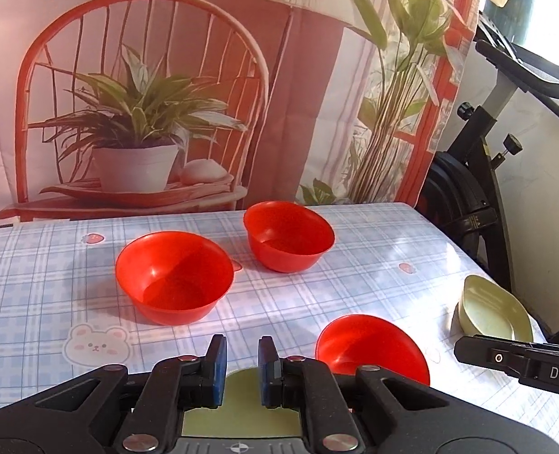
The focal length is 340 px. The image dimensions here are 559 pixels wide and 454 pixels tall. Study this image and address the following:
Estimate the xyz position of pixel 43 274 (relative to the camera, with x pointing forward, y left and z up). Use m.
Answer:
(0.323, 0.272, -0.049)

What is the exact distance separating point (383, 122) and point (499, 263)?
486 millimetres

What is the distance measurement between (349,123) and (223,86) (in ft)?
0.915

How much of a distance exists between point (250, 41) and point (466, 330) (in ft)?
1.717

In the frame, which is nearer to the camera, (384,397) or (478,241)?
(384,397)

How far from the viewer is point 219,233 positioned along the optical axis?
46.6 centimetres

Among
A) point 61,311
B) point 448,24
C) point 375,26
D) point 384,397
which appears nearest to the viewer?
point 384,397

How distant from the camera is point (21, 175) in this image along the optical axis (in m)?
0.428

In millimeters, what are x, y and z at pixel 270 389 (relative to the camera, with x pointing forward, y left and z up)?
(95, 2, -49)

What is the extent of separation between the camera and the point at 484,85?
2.756 ft

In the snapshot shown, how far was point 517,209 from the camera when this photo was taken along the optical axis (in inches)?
37.19

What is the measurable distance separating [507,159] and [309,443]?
4.042 feet

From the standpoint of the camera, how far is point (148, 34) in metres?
0.405

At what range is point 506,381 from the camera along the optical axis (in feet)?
1.144

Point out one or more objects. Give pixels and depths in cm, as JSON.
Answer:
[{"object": "printed backdrop", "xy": [138, 92], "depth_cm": 45.1}, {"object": "green plate", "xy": [242, 402], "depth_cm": 24.6}, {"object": "green square bowl", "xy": [492, 307], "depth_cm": 45.8}, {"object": "exercise bike", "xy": [473, 210], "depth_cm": 82.6}]

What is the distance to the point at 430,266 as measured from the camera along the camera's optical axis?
52.3cm

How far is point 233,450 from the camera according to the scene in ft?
0.173

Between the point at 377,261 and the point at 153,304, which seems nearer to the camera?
the point at 153,304
